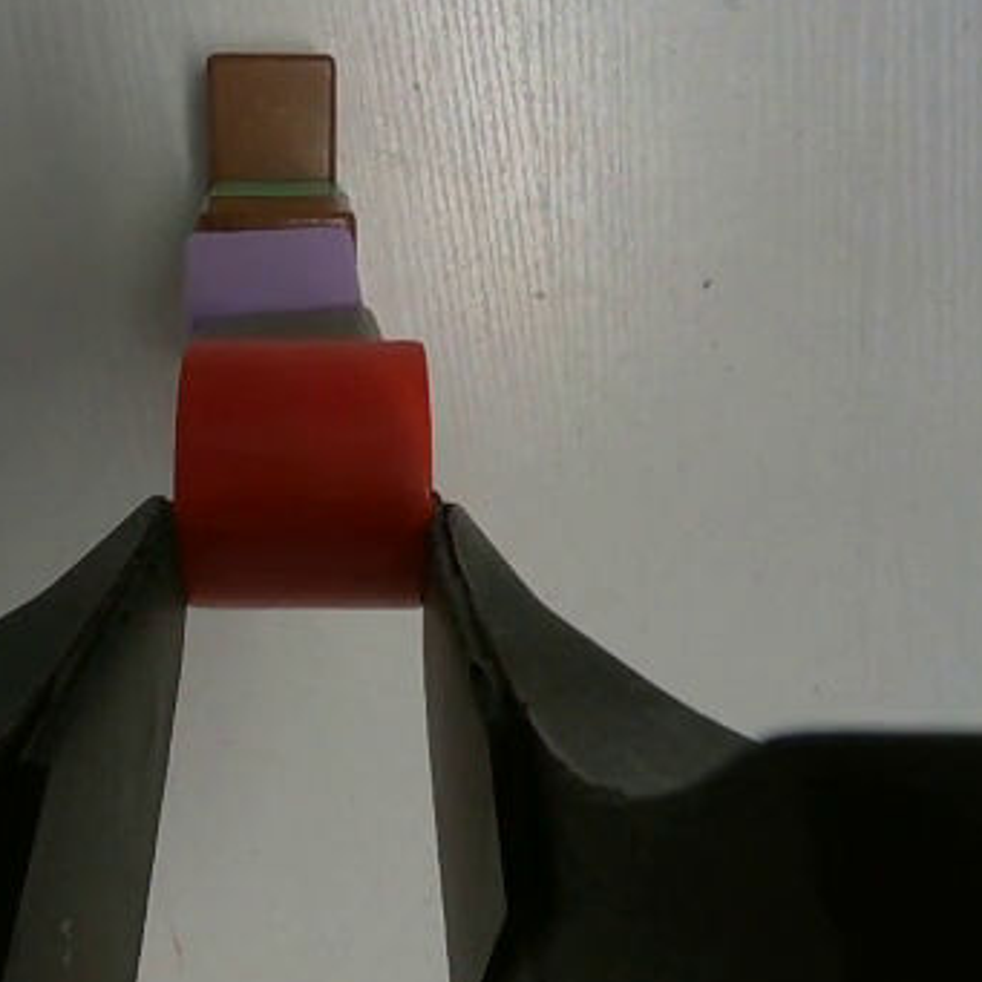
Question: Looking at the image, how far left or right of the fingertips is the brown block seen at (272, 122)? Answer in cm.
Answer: The left-right offset of the brown block seen at (272, 122) with respect to the end effector is 1.5 cm left.

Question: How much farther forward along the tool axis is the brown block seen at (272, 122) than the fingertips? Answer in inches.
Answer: In the gripper's forward direction, the gap from the tips to the brown block seen at (272, 122) measures 5.8 in.

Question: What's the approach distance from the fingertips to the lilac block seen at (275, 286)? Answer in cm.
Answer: The lilac block seen at (275, 286) lies ahead of the gripper tips, along the gripper axis, by 5.9 cm.

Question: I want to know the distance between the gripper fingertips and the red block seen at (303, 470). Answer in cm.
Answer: The red block seen at (303, 470) is located 1.4 cm from the end effector's fingertips.

